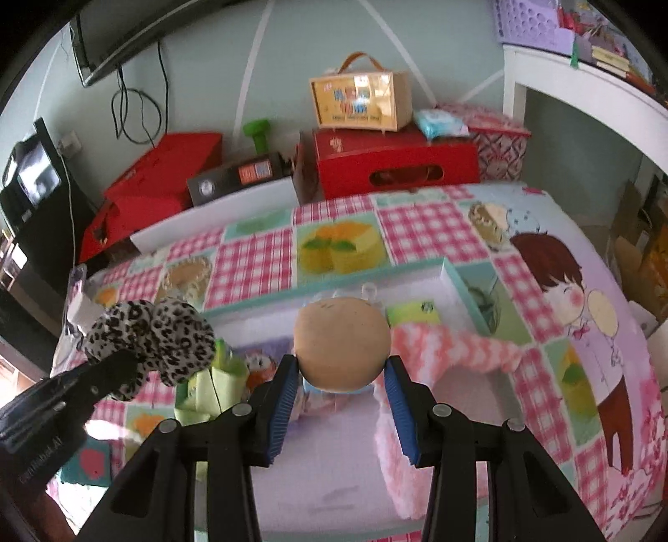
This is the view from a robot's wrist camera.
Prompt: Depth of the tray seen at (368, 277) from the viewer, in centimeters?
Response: roughly 25.5 cm

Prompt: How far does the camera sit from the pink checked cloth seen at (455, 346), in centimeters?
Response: roughly 14.1 cm

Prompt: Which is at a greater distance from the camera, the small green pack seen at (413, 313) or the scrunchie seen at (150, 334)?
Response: the small green pack

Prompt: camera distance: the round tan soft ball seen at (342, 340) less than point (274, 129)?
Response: yes

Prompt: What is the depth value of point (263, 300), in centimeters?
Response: roughly 25.7 cm

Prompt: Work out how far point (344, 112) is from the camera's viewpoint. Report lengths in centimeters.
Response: roughly 45.9 cm

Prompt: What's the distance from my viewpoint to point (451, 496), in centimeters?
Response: roughly 4.1 cm

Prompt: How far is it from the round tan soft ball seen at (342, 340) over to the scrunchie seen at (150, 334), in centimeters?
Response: roughly 10.9 cm

